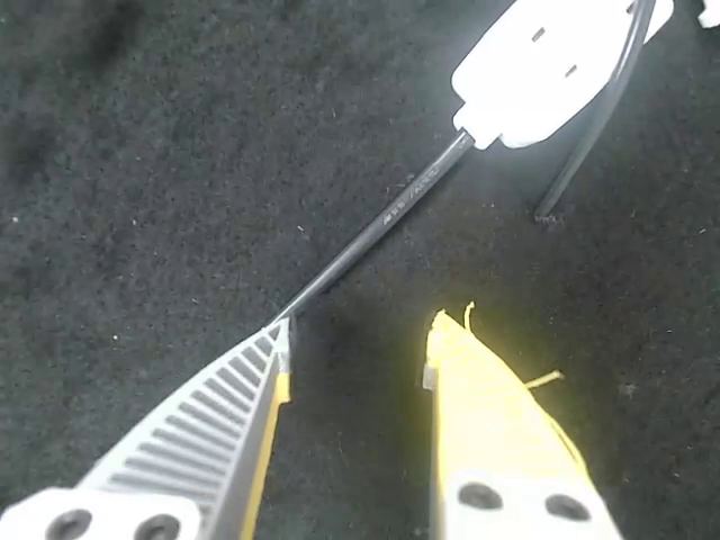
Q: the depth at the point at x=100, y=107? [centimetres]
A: 12.9 cm.
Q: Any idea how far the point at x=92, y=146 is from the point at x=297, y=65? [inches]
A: Around 2.2 in.
